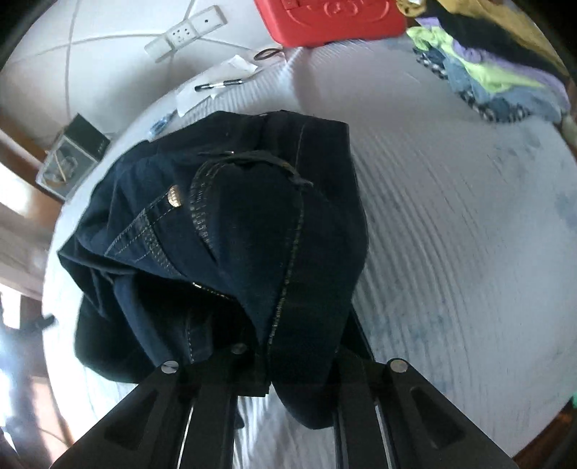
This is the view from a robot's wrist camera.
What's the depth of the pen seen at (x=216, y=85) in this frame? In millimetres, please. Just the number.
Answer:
351
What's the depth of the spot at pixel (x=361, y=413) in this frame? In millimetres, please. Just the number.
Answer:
50
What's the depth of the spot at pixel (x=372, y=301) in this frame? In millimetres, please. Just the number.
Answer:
169
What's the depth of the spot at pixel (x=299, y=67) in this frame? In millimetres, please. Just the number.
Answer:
304
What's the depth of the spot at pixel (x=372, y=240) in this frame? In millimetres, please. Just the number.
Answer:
184
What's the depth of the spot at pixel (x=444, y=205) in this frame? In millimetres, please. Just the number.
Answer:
171
